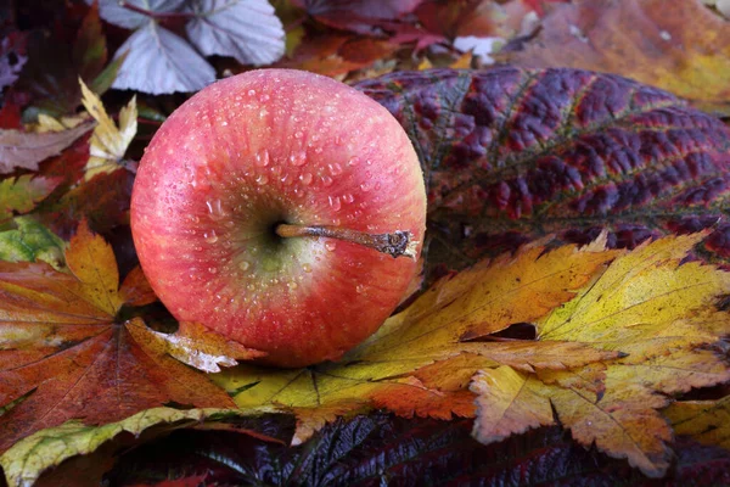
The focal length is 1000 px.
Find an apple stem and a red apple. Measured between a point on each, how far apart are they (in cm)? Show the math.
Apple stem: pixel (355, 236), depth: about 24.1 cm
Red apple: pixel (265, 189), depth: about 25.0 cm
Gap in the image plane: about 2.6 cm
Depth gap = 25.0 - 24.1 = 0.9 cm
Total distance = sqrt(gap in the image plane^2 + depth gap^2) = sqrt(2.6^2 + 0.9^2) = 2.8 cm
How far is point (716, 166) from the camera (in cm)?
30.3
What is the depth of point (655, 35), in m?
0.401
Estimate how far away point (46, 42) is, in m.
0.369
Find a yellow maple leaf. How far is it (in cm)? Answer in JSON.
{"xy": [108, 133], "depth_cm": 31.3}
